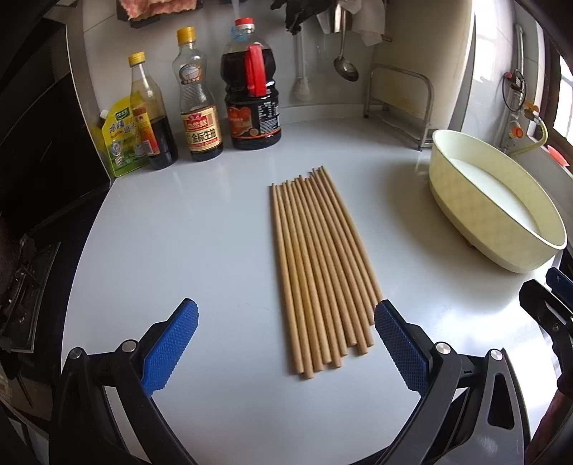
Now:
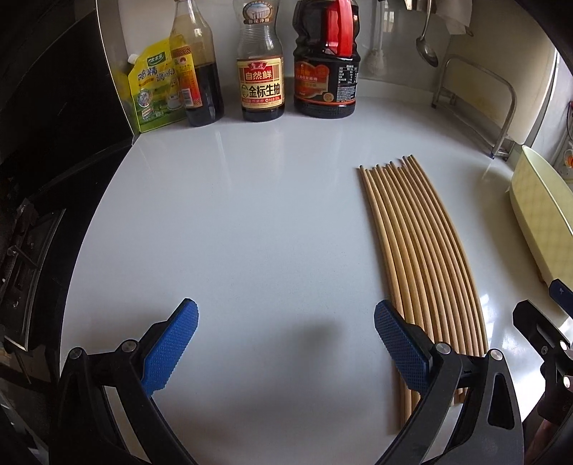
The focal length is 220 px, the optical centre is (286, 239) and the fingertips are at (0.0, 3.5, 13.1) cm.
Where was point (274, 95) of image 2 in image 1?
[212, 138]
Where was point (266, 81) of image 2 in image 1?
[204, 128]
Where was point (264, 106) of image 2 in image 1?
[205, 148]
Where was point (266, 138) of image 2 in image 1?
[212, 172]
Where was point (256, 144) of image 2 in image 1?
[205, 178]
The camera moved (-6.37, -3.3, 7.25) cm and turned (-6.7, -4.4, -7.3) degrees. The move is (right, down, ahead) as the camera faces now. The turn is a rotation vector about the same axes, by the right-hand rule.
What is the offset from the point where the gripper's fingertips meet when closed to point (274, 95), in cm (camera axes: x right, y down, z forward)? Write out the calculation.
In image 1: (212, 138)
Lens distortion: too large to triangulate
Estimated depth ≈ 25.7 cm
Right of the camera ≈ -1.6 cm
Down from the camera ≈ -19.9 cm
From the fingertips = (right, down, depth) - fingertips = (-1.6, -19.9, 25.7) - (0.0, 3.5, 13.1) = (-1.6, -23.4, 12.6) cm
Between the fingers? no
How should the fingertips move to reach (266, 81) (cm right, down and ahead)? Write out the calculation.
In image 1: (204, 128)
Lens distortion: too large to triangulate
Estimated depth ≈ 23.4 cm
Right of the camera ≈ -2.6 cm
Down from the camera ≈ -20.8 cm
From the fingertips = (right, down, depth) - fingertips = (-2.6, -20.8, 23.4) - (0.0, 3.5, 13.1) = (-2.6, -24.3, 10.3) cm
Between the fingers? no
